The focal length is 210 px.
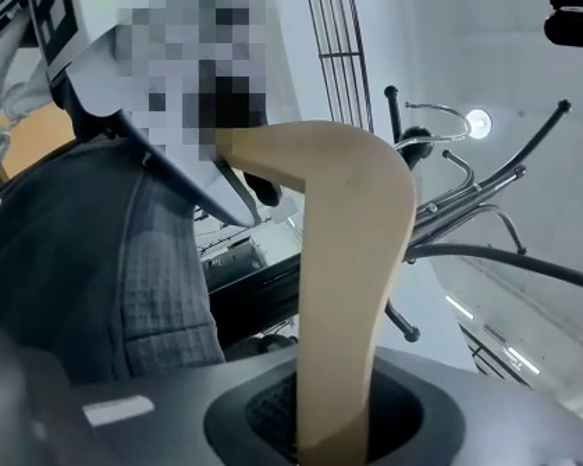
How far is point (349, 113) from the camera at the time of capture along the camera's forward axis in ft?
11.18

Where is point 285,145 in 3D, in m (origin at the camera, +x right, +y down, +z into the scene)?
(-0.004, -0.046, 0.110)

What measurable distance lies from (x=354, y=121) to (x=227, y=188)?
13.532 feet

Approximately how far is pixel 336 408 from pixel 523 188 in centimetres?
471.0

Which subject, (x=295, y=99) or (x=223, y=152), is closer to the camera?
(x=223, y=152)

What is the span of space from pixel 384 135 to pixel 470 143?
174.7 cm

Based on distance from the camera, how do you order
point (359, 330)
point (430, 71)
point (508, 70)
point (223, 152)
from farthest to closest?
point (430, 71) > point (508, 70) > point (223, 152) > point (359, 330)

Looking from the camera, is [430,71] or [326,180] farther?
[430,71]

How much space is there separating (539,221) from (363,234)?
15.953 feet

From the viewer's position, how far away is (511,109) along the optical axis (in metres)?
1.96

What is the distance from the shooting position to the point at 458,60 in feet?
7.82

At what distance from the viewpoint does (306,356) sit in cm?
7.4

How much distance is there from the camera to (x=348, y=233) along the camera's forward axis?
8.4 centimetres

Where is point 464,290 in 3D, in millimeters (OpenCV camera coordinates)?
(4635, 1596, 4364)

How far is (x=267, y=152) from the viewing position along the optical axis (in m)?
0.11

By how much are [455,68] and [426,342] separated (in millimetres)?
4583

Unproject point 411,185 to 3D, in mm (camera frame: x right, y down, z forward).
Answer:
(52, -22, 81)

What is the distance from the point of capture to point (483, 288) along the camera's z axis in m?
3.74

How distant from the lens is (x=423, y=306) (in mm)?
2012

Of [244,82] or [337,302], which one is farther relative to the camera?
[244,82]

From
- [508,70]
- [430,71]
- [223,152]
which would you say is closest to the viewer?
[223,152]

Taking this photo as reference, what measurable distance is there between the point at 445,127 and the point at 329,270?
4.68m

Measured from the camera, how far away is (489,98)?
7.325 feet
